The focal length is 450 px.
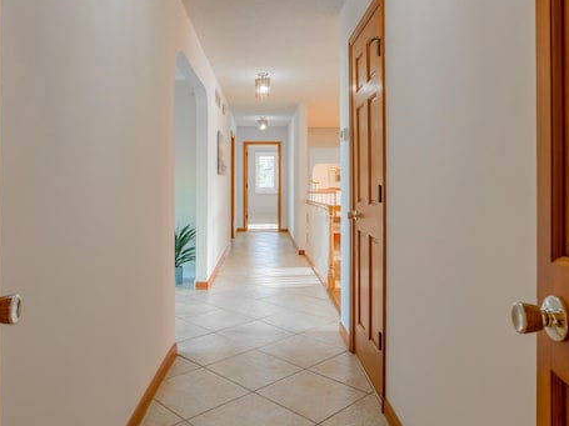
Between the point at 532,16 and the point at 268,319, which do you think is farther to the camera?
the point at 268,319

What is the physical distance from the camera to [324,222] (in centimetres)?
534

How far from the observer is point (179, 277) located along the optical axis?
528 cm

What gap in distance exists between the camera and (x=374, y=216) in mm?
2446

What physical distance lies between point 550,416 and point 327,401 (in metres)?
1.81

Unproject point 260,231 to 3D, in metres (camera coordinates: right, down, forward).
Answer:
(-0.56, 0.45, 11.10)

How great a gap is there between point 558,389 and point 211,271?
4.68m

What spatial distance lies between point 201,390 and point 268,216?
12501 mm

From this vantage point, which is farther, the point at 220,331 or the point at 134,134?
the point at 220,331

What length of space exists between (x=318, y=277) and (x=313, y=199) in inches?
117

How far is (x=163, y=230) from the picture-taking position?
2.78 m

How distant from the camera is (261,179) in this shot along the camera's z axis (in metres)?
15.5

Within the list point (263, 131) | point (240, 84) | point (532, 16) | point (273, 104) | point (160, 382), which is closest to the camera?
point (532, 16)

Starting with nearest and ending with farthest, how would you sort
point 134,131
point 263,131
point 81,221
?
1. point 81,221
2. point 134,131
3. point 263,131

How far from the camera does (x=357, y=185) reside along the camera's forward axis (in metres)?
2.91

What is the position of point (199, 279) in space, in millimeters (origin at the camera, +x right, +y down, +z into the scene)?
(-906, 707, 4962)

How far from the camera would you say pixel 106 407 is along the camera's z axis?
1.79 meters

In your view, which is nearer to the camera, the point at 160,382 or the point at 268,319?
the point at 160,382

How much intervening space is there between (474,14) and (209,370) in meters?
2.41

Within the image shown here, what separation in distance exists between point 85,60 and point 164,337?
1790 mm

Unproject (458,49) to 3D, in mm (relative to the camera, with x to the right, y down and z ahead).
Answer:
(542, -511, 1353)

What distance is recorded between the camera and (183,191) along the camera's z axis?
5846mm

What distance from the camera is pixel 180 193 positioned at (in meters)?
5.84
